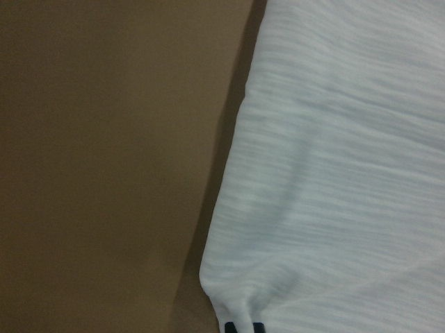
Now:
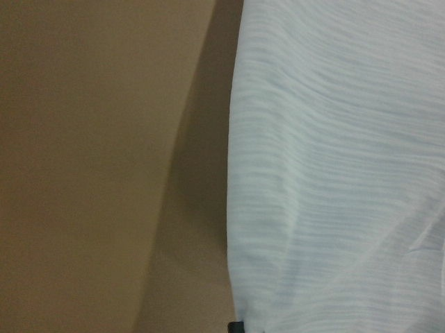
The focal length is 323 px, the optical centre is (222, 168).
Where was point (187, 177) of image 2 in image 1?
[207, 215]
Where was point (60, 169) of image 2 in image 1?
[48, 206]
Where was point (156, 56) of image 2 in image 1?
[170, 65]
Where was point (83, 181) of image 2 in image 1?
[77, 221]
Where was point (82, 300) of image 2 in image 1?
out of view
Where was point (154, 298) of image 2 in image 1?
out of view
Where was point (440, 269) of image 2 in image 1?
out of view
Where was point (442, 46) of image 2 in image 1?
out of view
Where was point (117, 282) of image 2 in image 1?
out of view
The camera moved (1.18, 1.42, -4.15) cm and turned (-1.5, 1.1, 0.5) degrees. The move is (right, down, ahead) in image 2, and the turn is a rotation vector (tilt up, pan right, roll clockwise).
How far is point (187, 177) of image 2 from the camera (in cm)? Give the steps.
In image 1: (207, 215)
Lens distortion: small
With the camera's turn undone = (207, 215) rotated by (1.5, -1.1, -0.5) degrees = (201, 207)
Parallax in y = 207 - 177 = 30 px
Pixels from centre = 207 - 168 = 39 px
Depth = (focal length * move down - pixels from centre * move ahead) / parallax = (323 * 1.42 - 39 * (-4.15)) / 30 = (458.66 - (-161.85)) / 30 = 620.51 / 30 = 20.7 cm
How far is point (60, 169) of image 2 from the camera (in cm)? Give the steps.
In image 1: (48, 206)
Lens distortion: small
With the camera's turn undone = (48, 206) rotated by (1.5, -1.1, -0.5) degrees = (41, 199)
Parallax in y = 199 - 169 = 30 px
Pixels from centre = 199 - 168 = 31 px
Depth = (focal length * move down - pixels from centre * move ahead) / parallax = (323 * 1.42 - 31 * (-4.15)) / 30 = (458.66 - (-128.65)) / 30 = 587.31 / 30 = 19.6 cm
